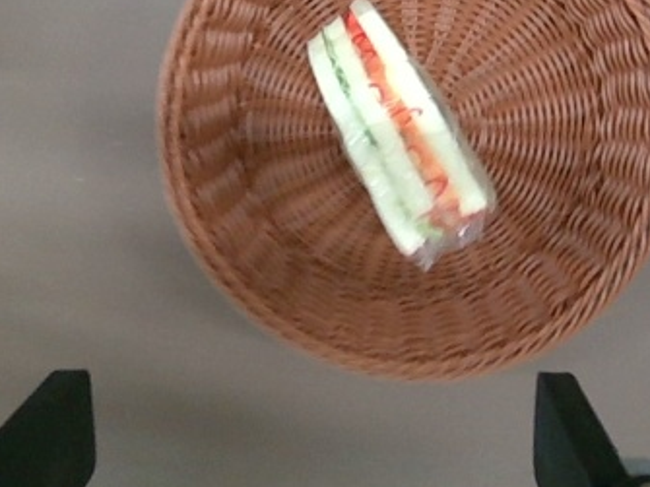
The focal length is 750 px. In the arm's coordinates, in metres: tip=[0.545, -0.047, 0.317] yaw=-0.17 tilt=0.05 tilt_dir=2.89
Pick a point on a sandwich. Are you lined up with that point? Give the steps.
Sandwich: at (396, 132)
Going straight down, the gripper lands at: (368, 181)
Offset right in the image ≈ 0.014 m
Offset up in the image ≈ 0.023 m
Image right, in the arm's axes = (cos(yaw), sin(yaw)) = (cos(-0.17), sin(-0.17)) = (0.986, -0.169)
Image up, in the arm's axes = (-sin(yaw), cos(yaw)) = (0.169, 0.986)
Move = offset right · image right + offset up · image up = 0.014 · (0.986, -0.169) + 0.023 · (0.169, 0.986) = (0.018, 0.020) m
Goal = tip + move = (0.545, -0.047) + (0.018, 0.020) = (0.563, -0.027) m
Length of the move = √(0.018² + 0.020²) = 0.027 m
Lined up (within 0.02 m)? 0.027 ≥ 0.02, so no
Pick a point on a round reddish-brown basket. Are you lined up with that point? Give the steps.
Round reddish-brown basket: at (585, 16)
Going straight down, the gripper lands at: (368, 181)
Offset right in the image ≈ 0.122 m
Offset up in the image ≈ 0.079 m
Image right, in the arm's axes = (cos(yaw), sin(yaw)) = (cos(-0.17), sin(-0.17)) = (0.986, -0.169)
Image up, in the arm's axes = (-sin(yaw), cos(yaw)) = (0.169, 0.986)
Move = offset right · image right + offset up · image up = 0.122 · (0.986, -0.169) + 0.079 · (0.169, 0.986) = (0.134, 0.057) m
Goal = tip + move = (0.545, -0.047) + (0.134, 0.057) = (0.679, 0.010) m
Length of the move = √(0.134² + 0.057²) = 0.146 m
Lined up (within 0.02 m)? 0.146 ≥ 0.02, so no
